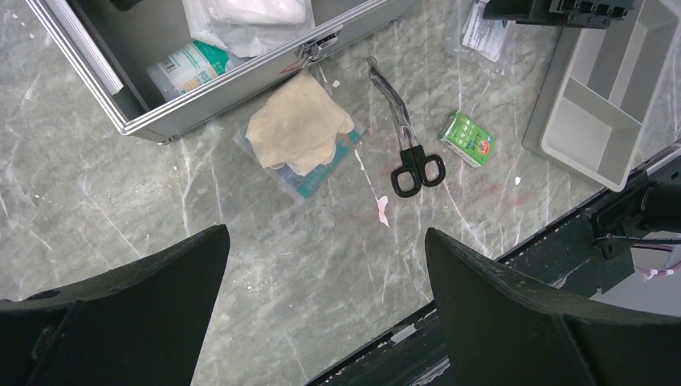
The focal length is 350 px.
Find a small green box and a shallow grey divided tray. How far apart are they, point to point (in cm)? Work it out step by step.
Small green box: at (464, 137), depth ≈ 35.7 cm
Shallow grey divided tray: at (604, 76), depth ≈ 41.9 cm
Offset across the image ≈ 21.3 cm
Depth offset = 41.9 - 35.7 = 6.2 cm
Straight-line distance = √(offset across the image² + depth offset²) = √(21.3² + 6.2²) = 22.2 cm
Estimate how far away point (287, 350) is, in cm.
34.0
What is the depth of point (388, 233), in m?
0.36
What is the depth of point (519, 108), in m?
0.40
